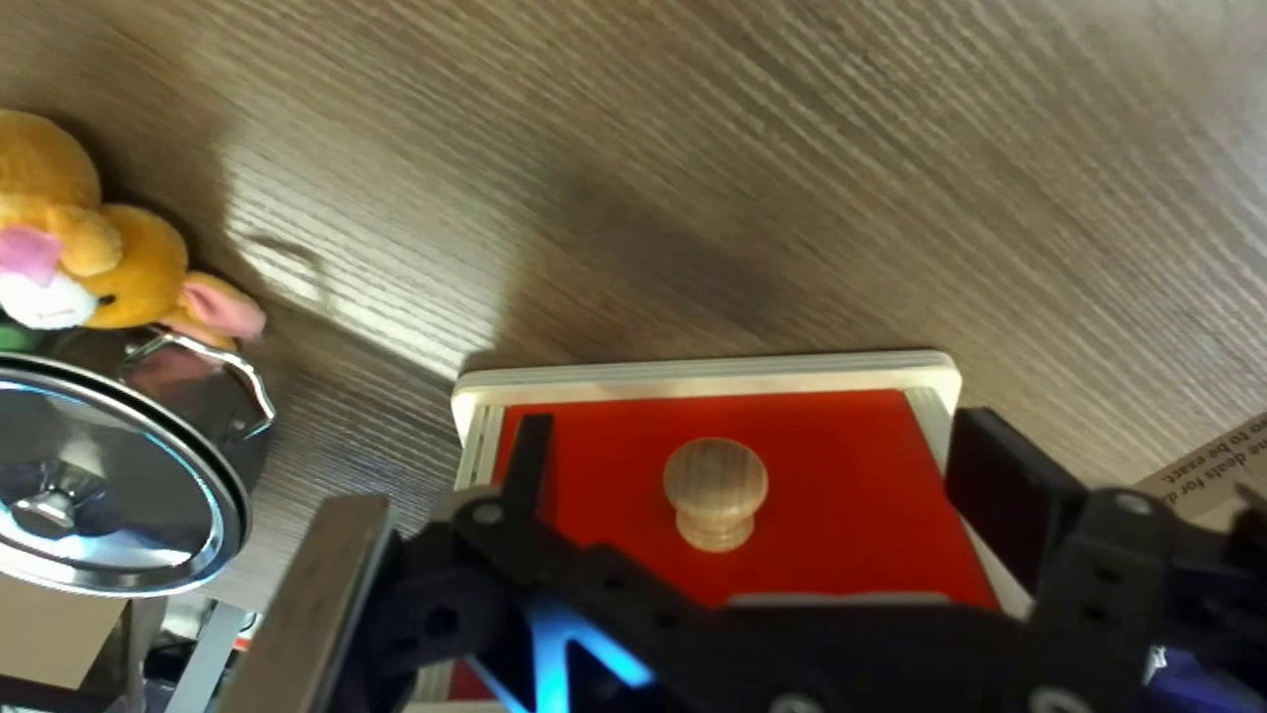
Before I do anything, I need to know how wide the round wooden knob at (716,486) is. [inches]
0.9 in
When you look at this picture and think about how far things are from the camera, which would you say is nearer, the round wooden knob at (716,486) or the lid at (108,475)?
the round wooden knob
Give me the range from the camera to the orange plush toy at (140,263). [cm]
17.5 cm
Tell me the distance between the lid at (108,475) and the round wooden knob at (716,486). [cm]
17.4 cm
